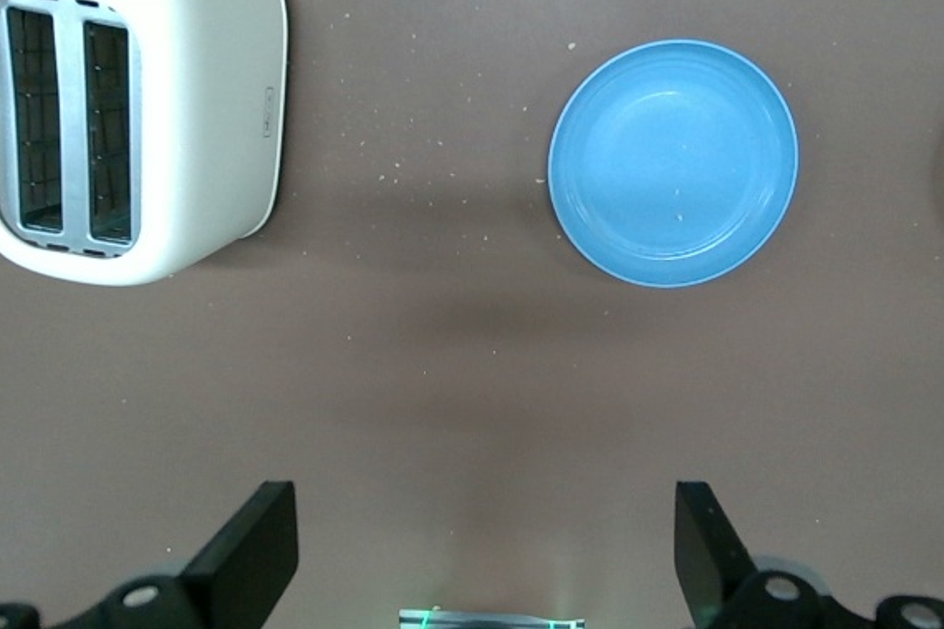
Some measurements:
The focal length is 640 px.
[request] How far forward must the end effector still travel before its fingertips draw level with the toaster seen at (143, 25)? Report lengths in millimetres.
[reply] 203 millimetres
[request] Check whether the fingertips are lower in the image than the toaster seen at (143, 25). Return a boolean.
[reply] true
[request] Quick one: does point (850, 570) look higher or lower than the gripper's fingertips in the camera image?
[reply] lower
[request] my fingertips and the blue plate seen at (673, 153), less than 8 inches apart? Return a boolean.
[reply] false
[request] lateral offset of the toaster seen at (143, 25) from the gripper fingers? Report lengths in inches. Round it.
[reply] 8 inches left
